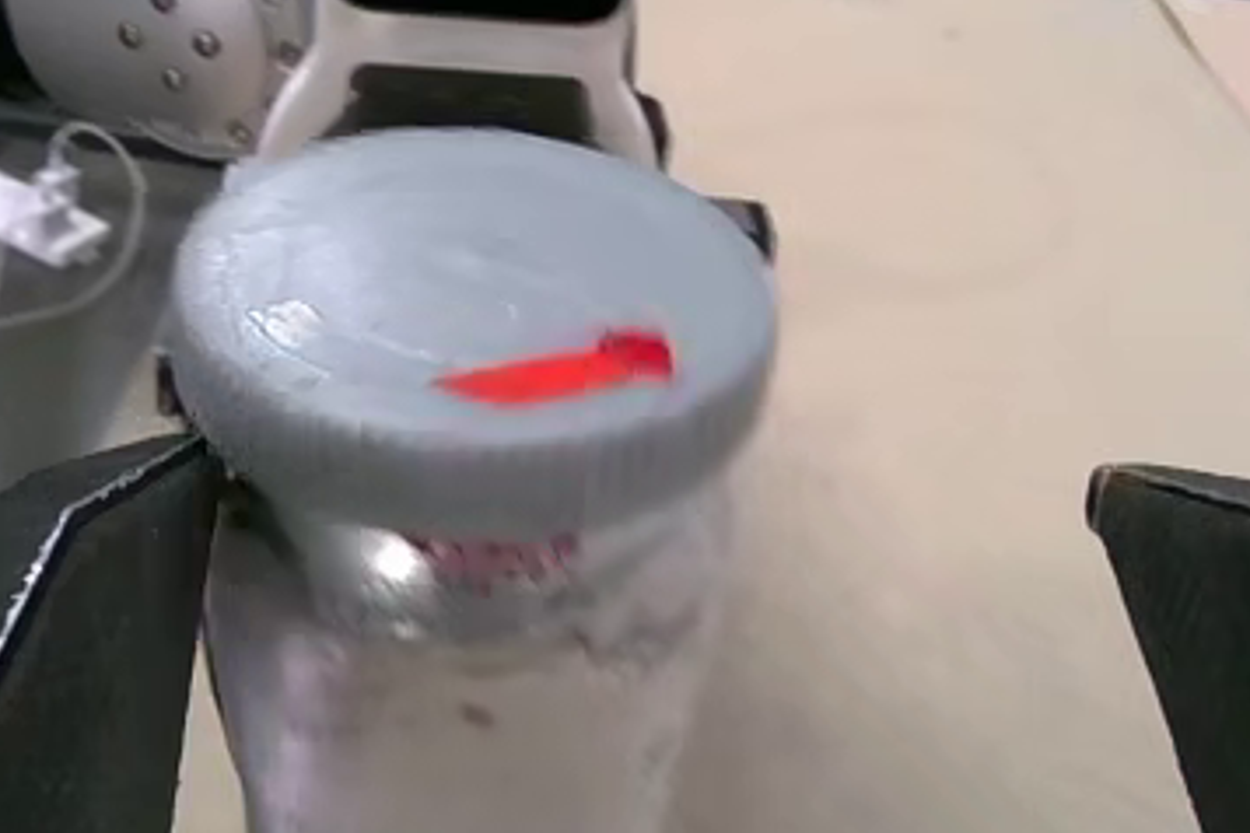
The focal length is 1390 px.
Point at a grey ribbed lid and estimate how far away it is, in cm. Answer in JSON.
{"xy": [362, 271], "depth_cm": 10.3}
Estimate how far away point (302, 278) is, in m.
0.10
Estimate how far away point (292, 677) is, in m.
0.10
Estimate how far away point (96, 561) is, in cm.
7.4
